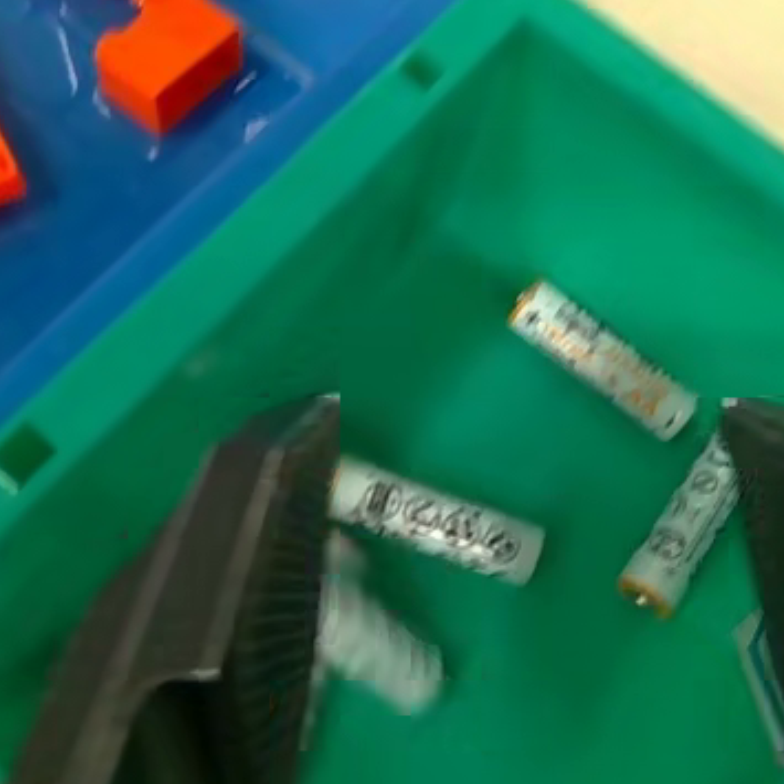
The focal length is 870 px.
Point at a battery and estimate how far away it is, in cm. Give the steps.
Position in the image: (546, 316)
Endpoints: (519, 298), (686, 420)
Span in the image = sqrt((686 - 519)^2 + (420 - 298)^2) = 207 px
Real span ≈ 5.2 cm
Distance = focal length * real span / span in the image = 870 * 5.2 / 207 = 21.9 cm
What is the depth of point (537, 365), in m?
0.222
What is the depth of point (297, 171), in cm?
14.7
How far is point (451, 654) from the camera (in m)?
0.196
